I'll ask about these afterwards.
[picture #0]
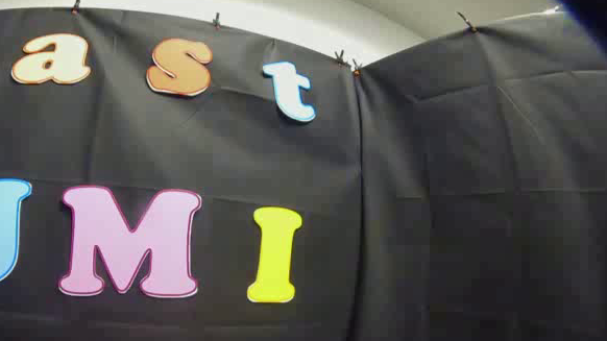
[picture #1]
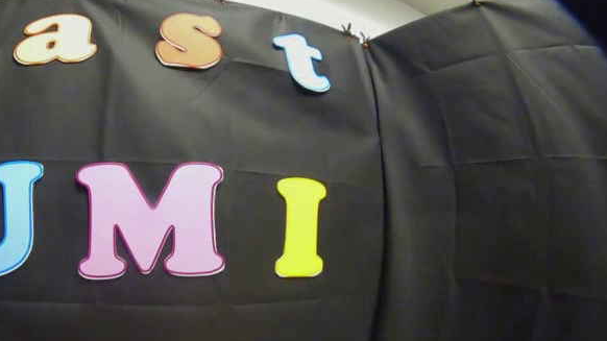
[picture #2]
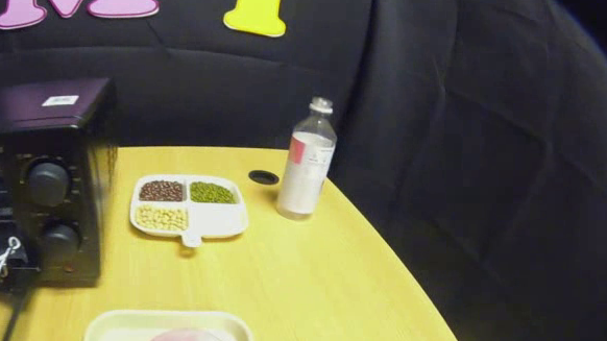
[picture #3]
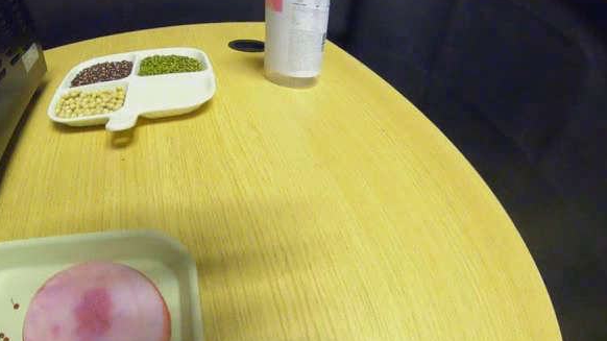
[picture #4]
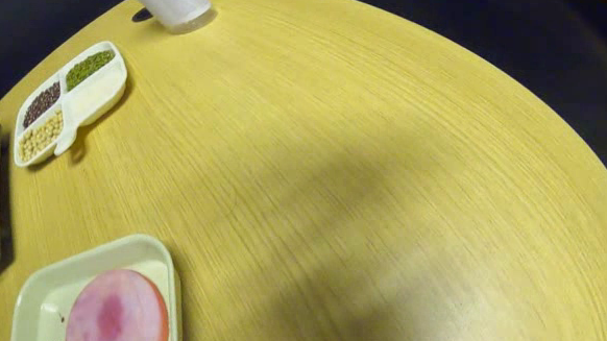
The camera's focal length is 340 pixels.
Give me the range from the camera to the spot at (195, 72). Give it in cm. It's 27.1 cm away.
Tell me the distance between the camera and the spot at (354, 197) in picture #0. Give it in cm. The depth is 128.0 cm.
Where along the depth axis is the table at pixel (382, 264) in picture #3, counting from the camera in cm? About 19.5 cm from the camera.
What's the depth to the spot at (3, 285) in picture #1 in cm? That's 49.5 cm.
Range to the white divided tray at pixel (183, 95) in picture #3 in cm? 28.7 cm or so.
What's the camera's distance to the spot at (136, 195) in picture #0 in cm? It's 80.1 cm away.
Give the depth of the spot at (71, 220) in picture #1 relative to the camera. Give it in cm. I'd estimate 63.7 cm.
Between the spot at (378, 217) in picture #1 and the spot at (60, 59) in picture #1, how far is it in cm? About 113.2 cm.
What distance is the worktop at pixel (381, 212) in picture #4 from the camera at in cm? Somewhere near 17.2 cm.
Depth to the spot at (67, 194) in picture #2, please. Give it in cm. Its depth is about 21.8 cm.
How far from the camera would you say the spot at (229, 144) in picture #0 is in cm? It's 103.1 cm away.
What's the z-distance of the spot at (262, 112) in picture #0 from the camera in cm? I'd say 115.8 cm.
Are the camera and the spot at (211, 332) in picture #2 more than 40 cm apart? Nope.
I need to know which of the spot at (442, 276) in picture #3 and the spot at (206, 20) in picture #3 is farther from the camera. Farther: the spot at (206, 20) in picture #3
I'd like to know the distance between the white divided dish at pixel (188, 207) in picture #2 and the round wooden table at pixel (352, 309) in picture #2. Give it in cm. It comes to 25.5 cm.
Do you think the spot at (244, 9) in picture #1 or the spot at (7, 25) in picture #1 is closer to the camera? The spot at (7, 25) in picture #1 is nearer the lens.
